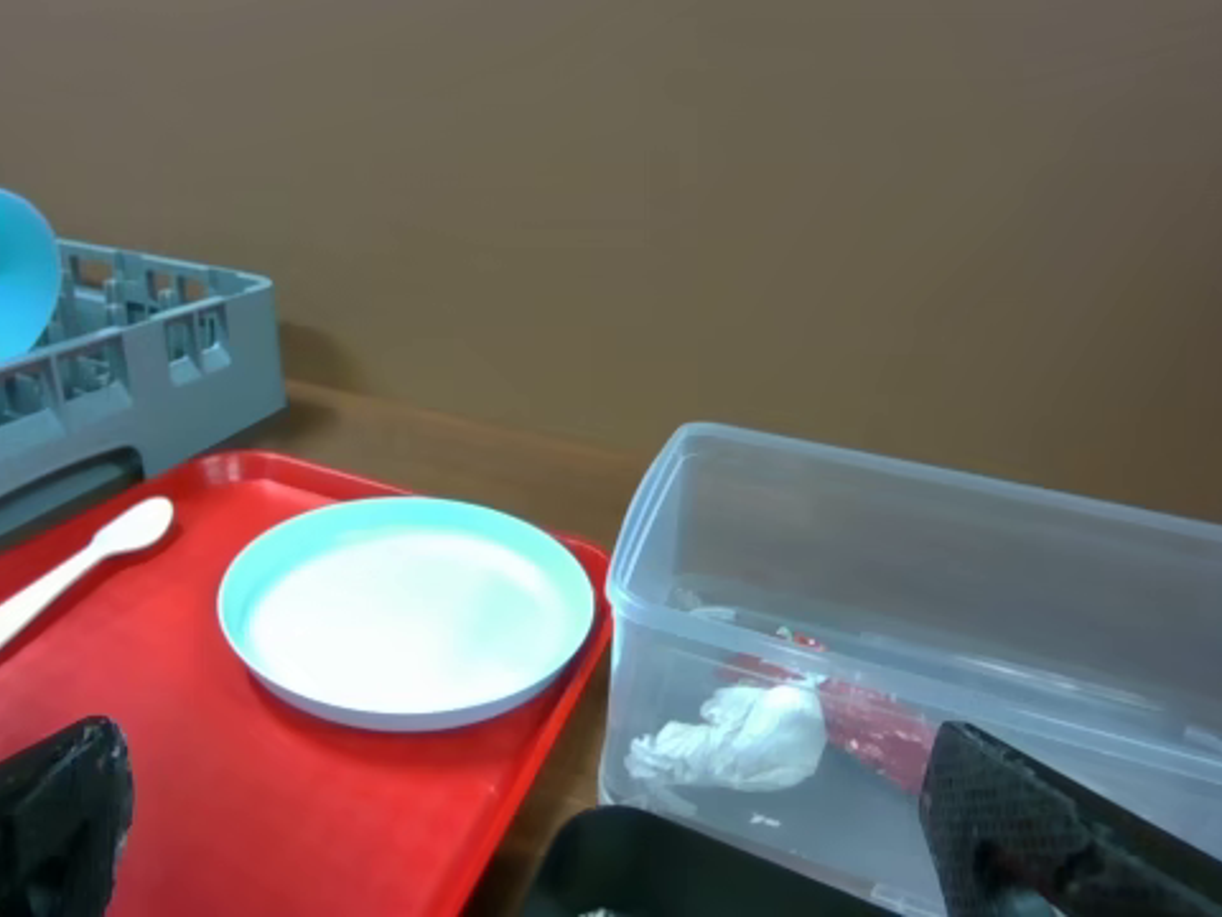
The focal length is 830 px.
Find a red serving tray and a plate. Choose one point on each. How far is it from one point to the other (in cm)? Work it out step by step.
Red serving tray: at (306, 816), depth: about 30.5 cm
Plate: at (408, 602), depth: about 42.9 cm
Difference across the image: about 6.1 cm
Depth difference = 42.9 - 30.5 = 12.4 cm
Total distance = sqrt(difference across the image^2 + depth difference^2) = sqrt(6.1^2 + 12.4^2) = 13.8 cm
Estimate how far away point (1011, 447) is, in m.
0.533
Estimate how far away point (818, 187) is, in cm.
51.5
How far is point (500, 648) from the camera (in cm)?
39.8
